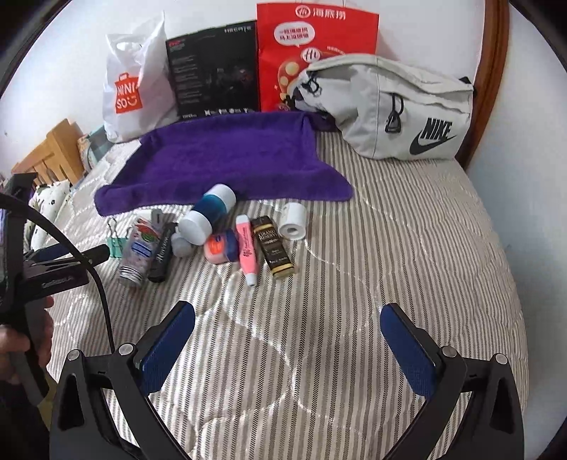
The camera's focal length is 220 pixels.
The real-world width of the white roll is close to 1.1 inches.
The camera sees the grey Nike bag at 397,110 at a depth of 10.1 inches.
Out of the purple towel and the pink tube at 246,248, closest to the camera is the pink tube.
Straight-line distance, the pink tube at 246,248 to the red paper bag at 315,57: 14.6 inches.
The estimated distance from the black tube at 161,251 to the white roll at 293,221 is 6.1 inches.
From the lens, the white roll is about 8.8 inches away.
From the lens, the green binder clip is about 8.7 inches away.
